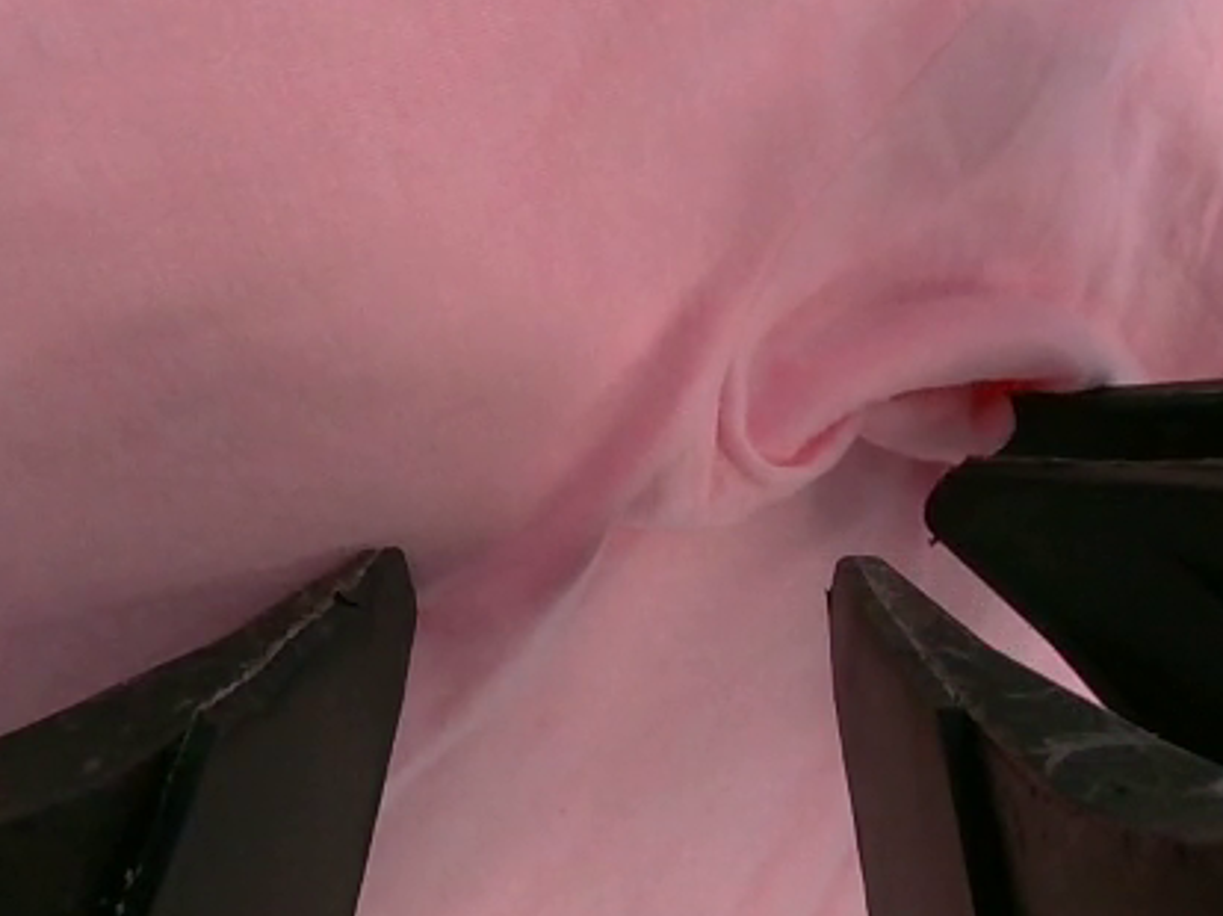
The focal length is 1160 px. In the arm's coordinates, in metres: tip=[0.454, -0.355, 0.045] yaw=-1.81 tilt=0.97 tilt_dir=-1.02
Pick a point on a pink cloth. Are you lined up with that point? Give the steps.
Pink cloth: pixel (553, 193)
Where the gripper would land, going straight down: (511, 540)
Error right in the picture ≈ 0.007 m
Error up in the picture ≈ 0.048 m
Picture right, in the arm's axes = (cos(yaw), sin(yaw)) = (cos(-1.81), sin(-1.81)) = (-0.237, -0.972)
Picture up, in the arm's axes = (-sin(yaw), cos(yaw)) = (0.972, -0.237)
Move = error right * picture right + error up * picture up = 0.007 * (-0.237, -0.972) + 0.048 * (0.972, -0.237) = (0.045, -0.018) m
New position = tip + move = (0.454, -0.355) + (0.045, -0.018) = (0.499, -0.373) m
Length of the move = sqrt(0.045^2 + (-0.018)^2) = 0.048 m
Lined up (within 0.02 m)? 0.048 >= 0.02, so no
